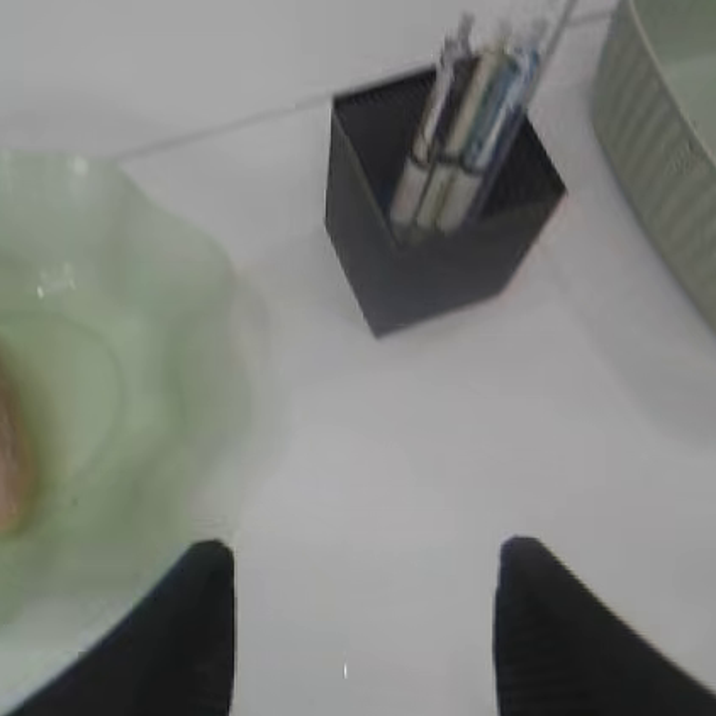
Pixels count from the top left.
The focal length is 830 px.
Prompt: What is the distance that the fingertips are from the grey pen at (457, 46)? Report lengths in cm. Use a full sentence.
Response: The grey pen at (457, 46) lies roughly 26.9 cm from the fingertips.

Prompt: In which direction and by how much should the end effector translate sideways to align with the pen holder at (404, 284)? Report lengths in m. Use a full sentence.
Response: The sideways correction needed to align the end effector with the pen holder at (404, 284) is 0.019 m to the right.

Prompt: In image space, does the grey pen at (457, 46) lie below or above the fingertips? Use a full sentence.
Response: In the 2D image, the grey pen at (457, 46) is above the fingertips.

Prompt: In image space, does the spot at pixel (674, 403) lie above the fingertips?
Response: Yes.

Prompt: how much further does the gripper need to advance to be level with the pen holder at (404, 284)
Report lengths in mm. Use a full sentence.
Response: In the pointing direction, the distance still to close between the jaws and the pen holder at (404, 284) is 242 mm.

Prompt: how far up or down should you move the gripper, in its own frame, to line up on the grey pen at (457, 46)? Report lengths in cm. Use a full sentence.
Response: In the gripper's frame, the vertical correction needed to align with the grey pen at (457, 46) is 7.7 cm up.

